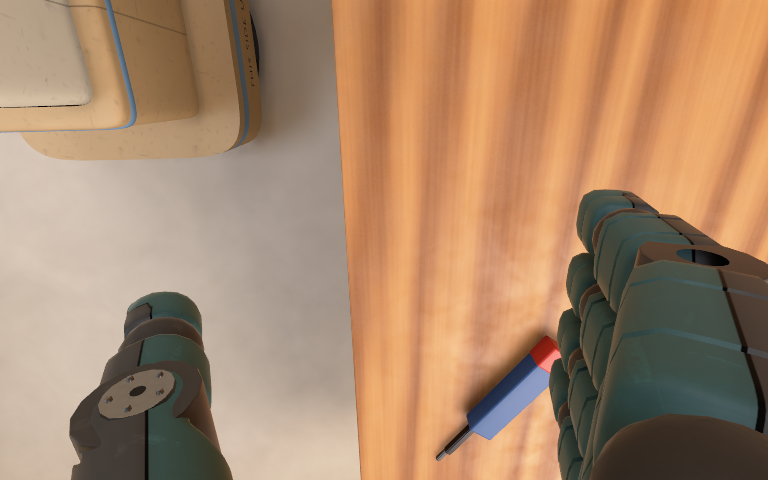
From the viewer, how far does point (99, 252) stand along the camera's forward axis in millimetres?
1161

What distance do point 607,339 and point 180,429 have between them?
12.0cm

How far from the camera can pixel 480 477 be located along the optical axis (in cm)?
43.7

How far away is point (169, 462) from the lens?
0.084 meters

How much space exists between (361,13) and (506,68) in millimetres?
112

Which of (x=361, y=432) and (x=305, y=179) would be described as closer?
(x=361, y=432)

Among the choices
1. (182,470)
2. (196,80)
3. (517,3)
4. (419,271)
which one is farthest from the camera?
(196,80)

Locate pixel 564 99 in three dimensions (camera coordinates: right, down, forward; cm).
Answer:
(13.8, -10.8, 28.7)

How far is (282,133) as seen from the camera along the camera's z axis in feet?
3.424

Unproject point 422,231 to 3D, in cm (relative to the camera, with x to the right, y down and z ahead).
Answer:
(3.3, -0.7, 32.4)

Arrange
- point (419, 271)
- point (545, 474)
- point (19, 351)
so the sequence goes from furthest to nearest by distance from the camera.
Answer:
point (19, 351)
point (545, 474)
point (419, 271)

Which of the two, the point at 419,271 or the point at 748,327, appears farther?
the point at 419,271

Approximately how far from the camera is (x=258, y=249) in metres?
1.169

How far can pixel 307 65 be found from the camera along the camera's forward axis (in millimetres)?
983

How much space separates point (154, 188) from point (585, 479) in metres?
1.257

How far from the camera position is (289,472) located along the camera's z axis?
1.529 metres

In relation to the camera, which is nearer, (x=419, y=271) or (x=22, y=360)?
(x=419, y=271)

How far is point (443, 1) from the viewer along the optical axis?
26.2 centimetres

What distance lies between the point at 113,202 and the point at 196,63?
1.866ft

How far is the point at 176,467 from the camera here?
0.084 metres

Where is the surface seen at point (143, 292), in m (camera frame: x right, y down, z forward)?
(-0.780, 0.170, 1.215)

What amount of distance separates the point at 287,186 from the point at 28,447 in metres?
1.495

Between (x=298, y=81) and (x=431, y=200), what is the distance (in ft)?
2.720
